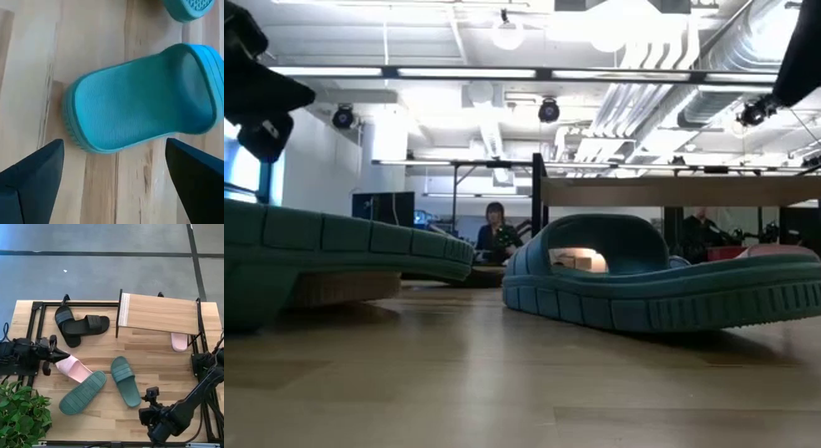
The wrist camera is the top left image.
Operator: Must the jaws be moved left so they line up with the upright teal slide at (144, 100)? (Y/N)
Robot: N.
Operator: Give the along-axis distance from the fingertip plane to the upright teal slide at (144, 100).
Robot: ~4.5 in.
